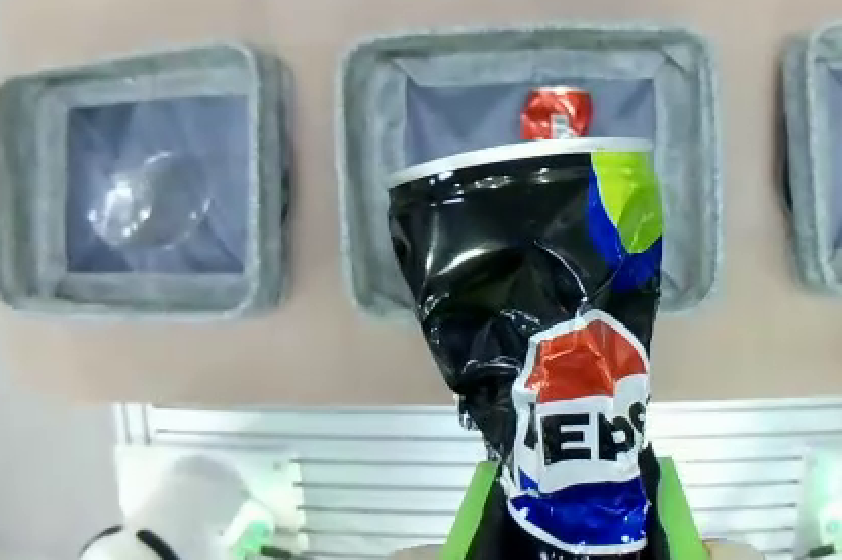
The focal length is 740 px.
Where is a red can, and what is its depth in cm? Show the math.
Location: (557, 110)
Opposite edges: (523, 113), (592, 113)
Size in pixels = 592 − 523 = 69 px
Physical size ≈ 5.4 cm
Depth = focal length × physical size ÷ size in pixels = 740 × 5.4 ÷ 69 = 57.9 cm
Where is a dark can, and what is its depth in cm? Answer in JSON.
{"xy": [527, 245], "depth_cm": 11.4}
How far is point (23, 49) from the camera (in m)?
0.591
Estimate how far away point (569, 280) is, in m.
0.117
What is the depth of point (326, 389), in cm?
64.2
